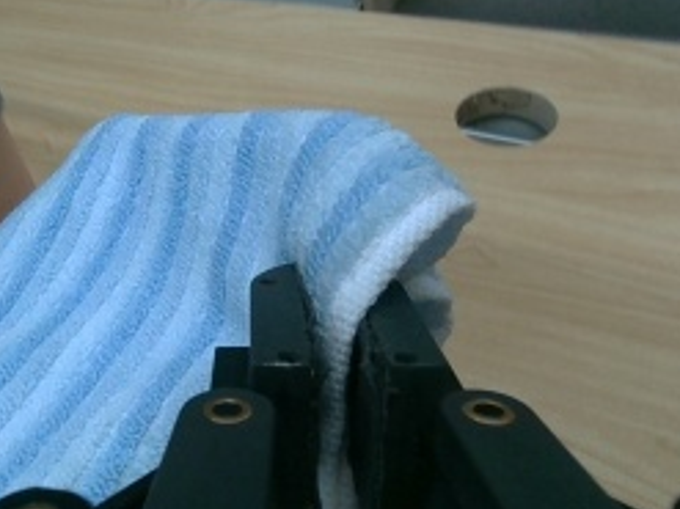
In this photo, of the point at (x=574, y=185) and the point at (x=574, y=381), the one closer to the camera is the point at (x=574, y=381).
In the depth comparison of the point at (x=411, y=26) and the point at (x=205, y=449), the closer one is the point at (x=205, y=449).
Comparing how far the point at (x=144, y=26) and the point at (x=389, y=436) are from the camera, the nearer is the point at (x=389, y=436).
